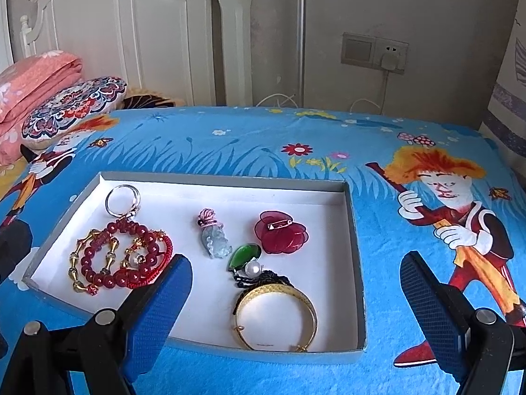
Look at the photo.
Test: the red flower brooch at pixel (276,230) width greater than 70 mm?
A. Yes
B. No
B.

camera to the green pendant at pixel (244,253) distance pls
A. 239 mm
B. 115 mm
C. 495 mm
A.

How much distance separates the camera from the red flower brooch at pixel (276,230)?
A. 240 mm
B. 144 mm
A.

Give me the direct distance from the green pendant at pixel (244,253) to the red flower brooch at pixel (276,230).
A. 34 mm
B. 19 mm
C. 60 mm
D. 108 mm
A.

